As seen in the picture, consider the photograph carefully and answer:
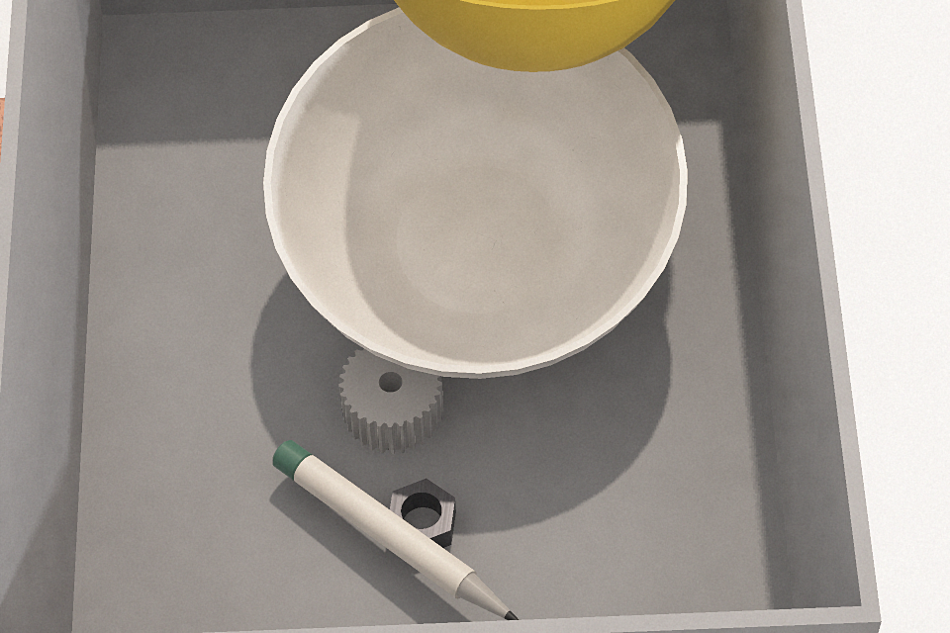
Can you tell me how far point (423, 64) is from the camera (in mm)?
1089

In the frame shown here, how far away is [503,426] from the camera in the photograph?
106.5 cm

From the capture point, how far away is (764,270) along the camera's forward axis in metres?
1.073

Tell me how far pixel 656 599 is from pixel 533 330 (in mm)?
125

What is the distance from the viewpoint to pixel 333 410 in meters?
1.070

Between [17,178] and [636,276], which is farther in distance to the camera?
[636,276]

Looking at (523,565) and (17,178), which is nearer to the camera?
(17,178)

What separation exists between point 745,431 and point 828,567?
15.6 cm

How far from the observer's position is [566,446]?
106.0 centimetres

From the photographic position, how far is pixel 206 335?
3.578 feet

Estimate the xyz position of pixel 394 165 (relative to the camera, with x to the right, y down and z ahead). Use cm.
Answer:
(-3.5, -6.5, 109.8)

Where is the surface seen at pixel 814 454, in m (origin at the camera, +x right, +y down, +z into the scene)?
(0.125, 0.051, 0.937)

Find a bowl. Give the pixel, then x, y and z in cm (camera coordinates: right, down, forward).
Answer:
(472,200), at (-0.1, -5.0, 109.6)

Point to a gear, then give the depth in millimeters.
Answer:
(389,403), 1045 millimeters

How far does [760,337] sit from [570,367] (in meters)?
0.082

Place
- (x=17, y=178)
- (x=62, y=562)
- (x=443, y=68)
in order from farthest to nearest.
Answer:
(x=443, y=68) → (x=62, y=562) → (x=17, y=178)

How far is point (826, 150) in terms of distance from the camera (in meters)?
1.138

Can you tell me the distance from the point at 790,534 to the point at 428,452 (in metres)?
0.153

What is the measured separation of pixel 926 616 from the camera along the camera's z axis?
3.349 ft
